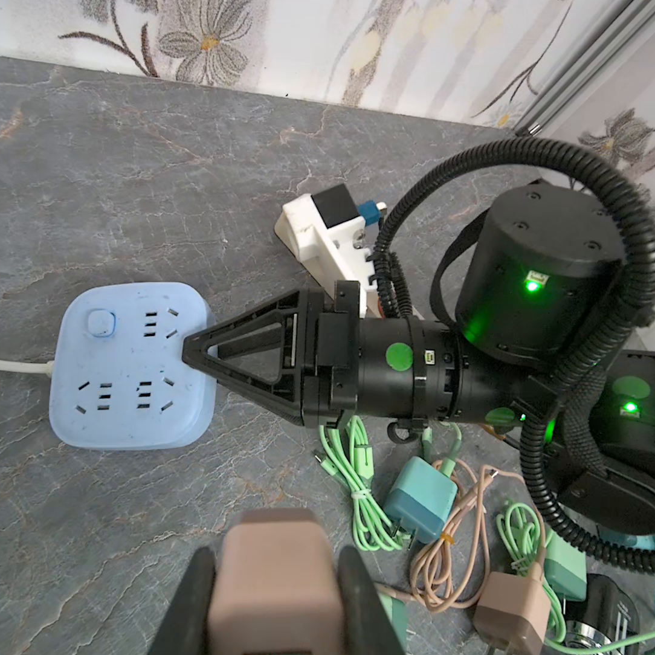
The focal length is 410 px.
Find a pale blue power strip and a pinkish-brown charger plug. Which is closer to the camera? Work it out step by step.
Pale blue power strip: pixel (131, 367), depth ≈ 25.1 cm
Pinkish-brown charger plug: pixel (275, 588), depth ≈ 7.8 cm
Comparison: 7.8 < 25.1
Closer: pinkish-brown charger plug
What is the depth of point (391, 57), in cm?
53.9
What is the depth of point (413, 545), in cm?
32.0
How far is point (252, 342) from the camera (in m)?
0.235
